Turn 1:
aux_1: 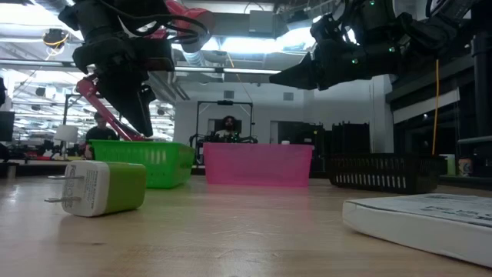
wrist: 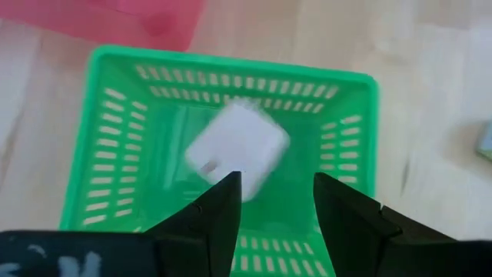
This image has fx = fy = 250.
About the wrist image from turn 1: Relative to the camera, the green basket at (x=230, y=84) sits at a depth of 6 in.
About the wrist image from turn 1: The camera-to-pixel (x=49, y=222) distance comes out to 7 in.
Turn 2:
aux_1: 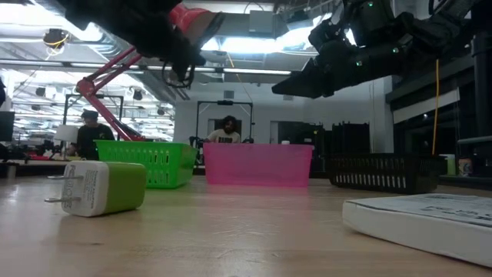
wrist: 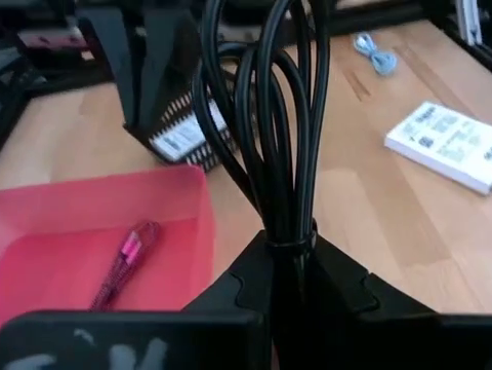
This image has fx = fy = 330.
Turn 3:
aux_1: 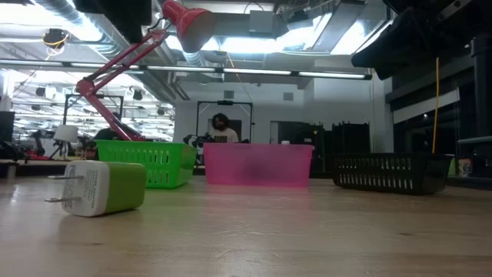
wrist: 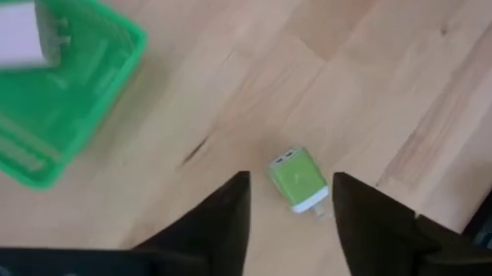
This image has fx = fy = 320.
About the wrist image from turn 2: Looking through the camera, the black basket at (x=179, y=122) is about 17 in away.
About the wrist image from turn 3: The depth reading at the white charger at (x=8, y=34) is 8 in.
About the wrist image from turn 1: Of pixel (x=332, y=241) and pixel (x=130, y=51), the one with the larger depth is pixel (x=130, y=51).
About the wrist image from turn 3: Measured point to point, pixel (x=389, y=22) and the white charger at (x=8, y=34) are 11 in apart.
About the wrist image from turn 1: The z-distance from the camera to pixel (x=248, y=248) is 6 in.
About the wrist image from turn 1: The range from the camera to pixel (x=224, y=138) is 6 in.
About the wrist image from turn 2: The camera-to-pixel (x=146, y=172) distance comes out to 13 in.
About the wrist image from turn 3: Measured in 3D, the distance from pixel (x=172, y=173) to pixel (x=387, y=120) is 7 in.
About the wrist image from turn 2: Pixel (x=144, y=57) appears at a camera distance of 9 in.
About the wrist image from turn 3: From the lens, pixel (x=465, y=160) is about 11 in away.
